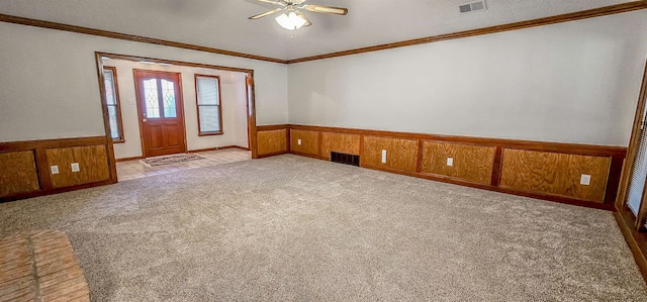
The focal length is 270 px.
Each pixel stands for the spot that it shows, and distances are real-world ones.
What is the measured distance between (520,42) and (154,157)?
23.9 ft

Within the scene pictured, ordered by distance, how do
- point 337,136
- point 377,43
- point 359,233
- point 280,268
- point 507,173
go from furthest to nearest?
point 337,136
point 377,43
point 507,173
point 359,233
point 280,268

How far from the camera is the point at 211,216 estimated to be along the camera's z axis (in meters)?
2.90

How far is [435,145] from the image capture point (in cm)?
430

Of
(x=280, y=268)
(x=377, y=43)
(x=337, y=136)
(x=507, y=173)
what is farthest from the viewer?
(x=337, y=136)

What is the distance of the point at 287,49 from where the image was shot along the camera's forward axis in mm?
5805

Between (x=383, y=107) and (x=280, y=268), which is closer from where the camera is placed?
(x=280, y=268)

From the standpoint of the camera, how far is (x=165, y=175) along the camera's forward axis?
465 cm

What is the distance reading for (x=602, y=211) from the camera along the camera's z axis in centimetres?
306

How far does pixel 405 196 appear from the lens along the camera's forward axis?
3.57 metres

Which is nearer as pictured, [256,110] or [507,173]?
[507,173]

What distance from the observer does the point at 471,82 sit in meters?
3.89

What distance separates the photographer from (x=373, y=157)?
510 centimetres

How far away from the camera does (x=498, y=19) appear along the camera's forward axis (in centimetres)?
345

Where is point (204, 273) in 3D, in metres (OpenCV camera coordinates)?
(-0.85, 0.88, 1.92)

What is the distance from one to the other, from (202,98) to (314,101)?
3169 mm

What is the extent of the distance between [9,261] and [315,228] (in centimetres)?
202

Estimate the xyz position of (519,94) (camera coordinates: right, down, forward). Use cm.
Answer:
(258, -75, 354)

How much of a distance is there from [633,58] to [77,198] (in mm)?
6724

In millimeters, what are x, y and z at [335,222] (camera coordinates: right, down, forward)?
(120, 738, 2756)

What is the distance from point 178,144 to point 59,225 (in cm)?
429

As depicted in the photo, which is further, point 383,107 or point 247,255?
point 383,107

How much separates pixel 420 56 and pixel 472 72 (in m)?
0.85
